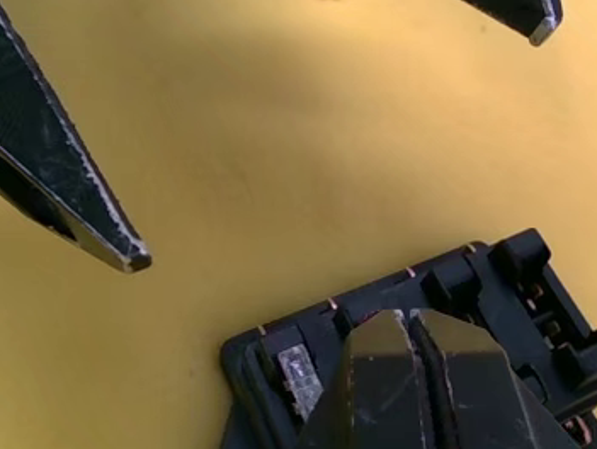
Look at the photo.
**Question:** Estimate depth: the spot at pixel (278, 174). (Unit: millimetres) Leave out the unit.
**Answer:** 147

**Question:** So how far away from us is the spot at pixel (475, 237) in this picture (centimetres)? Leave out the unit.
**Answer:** 14.8

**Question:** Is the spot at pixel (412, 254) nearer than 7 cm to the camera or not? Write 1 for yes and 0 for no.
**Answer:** 0

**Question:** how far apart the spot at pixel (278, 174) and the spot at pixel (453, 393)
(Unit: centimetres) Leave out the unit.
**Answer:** 8.6

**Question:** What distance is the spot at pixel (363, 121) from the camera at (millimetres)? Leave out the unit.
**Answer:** 157

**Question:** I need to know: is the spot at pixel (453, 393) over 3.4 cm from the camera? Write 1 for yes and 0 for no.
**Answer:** 1

